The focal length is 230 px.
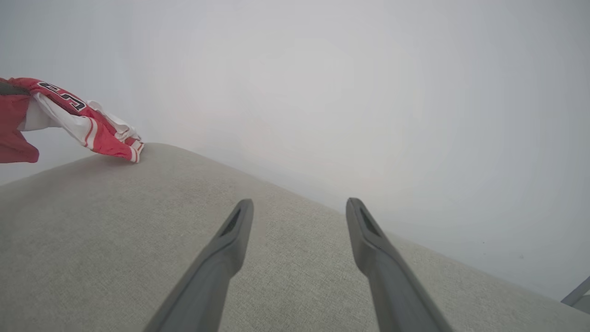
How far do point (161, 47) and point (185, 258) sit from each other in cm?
60.6

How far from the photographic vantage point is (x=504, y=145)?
0.35m

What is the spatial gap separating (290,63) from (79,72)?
0.70 m

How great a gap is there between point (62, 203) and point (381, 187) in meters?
0.55

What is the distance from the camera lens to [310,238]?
12.75 inches

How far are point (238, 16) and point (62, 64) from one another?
23.60 inches

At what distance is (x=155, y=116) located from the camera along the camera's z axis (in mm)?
760

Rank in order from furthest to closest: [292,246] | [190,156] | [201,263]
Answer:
[190,156], [292,246], [201,263]

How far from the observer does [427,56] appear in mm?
354

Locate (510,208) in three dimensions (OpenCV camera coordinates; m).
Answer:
(0.365, 0.074, 0.379)

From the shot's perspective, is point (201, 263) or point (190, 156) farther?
point (190, 156)

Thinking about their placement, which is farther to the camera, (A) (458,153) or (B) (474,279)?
(A) (458,153)

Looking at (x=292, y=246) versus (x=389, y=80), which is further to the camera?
(x=389, y=80)

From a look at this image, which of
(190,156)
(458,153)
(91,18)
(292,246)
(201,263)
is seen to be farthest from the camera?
(91,18)

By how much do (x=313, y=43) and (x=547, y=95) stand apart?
362 millimetres

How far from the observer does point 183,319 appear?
57mm

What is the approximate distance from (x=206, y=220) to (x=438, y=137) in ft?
1.31

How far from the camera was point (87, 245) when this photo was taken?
0.28 m

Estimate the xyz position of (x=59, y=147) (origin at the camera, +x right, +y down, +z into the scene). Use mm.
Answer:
(-737, -54, 699)

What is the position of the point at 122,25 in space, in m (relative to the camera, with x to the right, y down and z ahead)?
(-0.512, -0.415, 0.667)

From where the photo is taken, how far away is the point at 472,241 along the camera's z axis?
430 mm

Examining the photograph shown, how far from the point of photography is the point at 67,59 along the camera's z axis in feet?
2.17

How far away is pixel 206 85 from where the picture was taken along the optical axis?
597 mm
